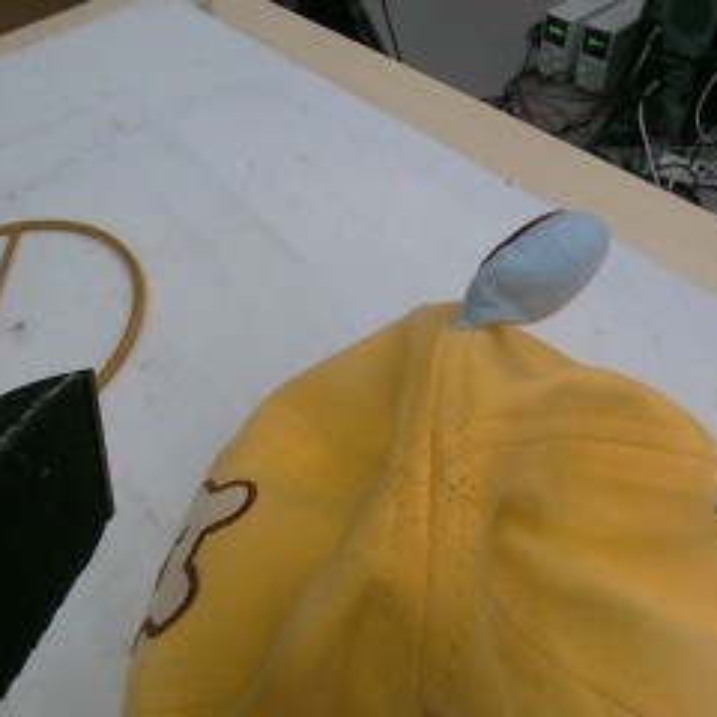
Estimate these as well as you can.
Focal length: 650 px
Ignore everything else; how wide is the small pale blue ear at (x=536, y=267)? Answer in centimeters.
~1.9 centimeters
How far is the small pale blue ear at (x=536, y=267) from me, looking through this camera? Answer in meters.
~0.128 meters
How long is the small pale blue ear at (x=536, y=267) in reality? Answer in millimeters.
~35 millimeters
